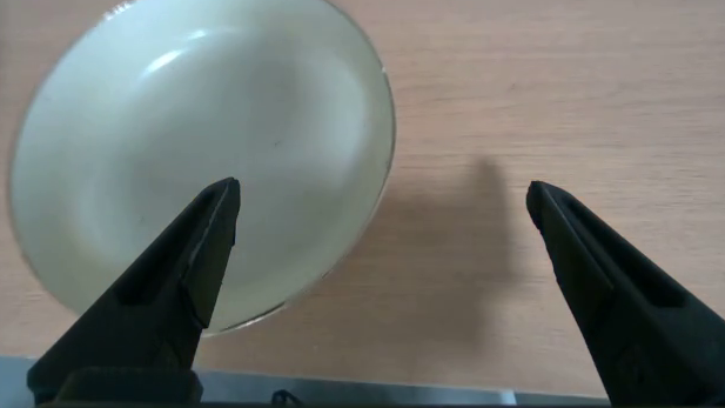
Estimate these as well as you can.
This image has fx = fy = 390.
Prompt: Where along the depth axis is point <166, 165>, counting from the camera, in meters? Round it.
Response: Roughly 0.18 meters.

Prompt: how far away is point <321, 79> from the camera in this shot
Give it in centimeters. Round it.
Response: Roughly 19 centimeters.

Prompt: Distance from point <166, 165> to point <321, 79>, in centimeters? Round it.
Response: Roughly 8 centimeters.

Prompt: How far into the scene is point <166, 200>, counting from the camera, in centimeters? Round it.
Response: Roughly 17 centimeters.

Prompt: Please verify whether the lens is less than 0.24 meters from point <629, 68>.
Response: Yes.

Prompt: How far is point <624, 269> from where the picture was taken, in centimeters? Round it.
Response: Roughly 8 centimeters.

